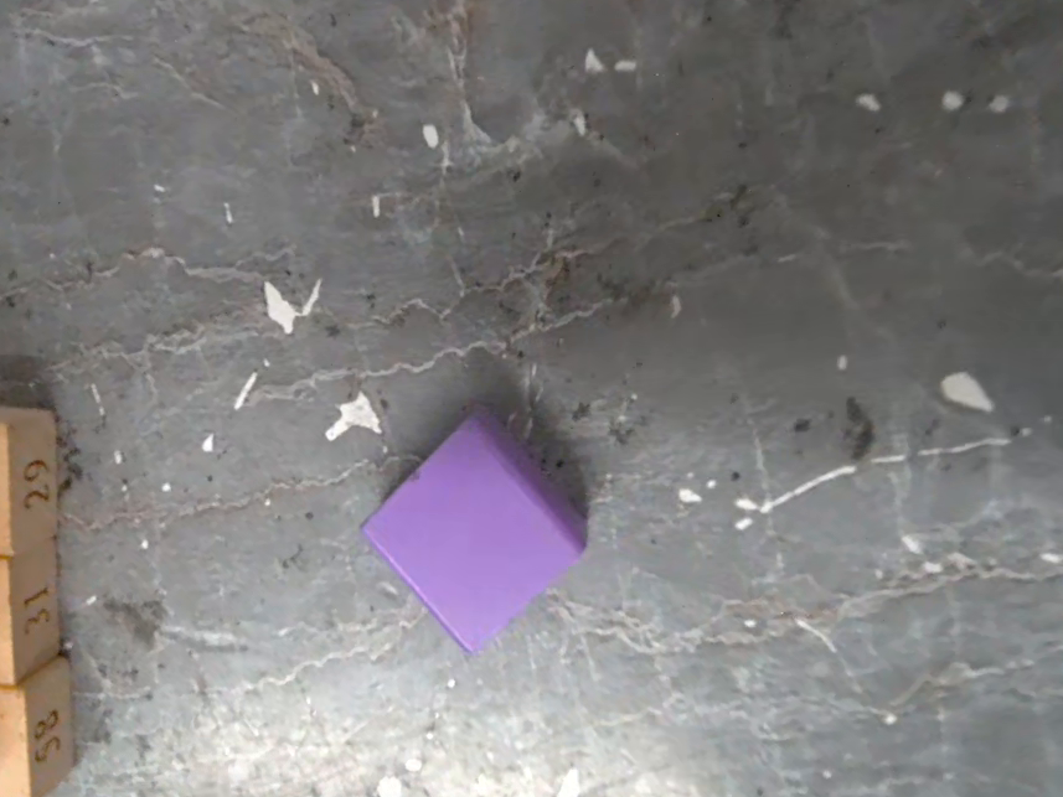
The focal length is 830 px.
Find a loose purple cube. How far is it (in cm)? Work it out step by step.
Location: (475, 531)
Edge pixels: (420, 464), (543, 592)
Apparent size = sqrt((543 - 420)^2 + (592 - 464)^2) = 178 px
True size ≈ 3.0 cm
Depth = focal length * true size / apparent size = 830 * 3.0 / 178 = 14.0 cm
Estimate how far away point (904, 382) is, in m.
0.147
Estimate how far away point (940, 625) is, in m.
0.151
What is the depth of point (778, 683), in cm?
15.7
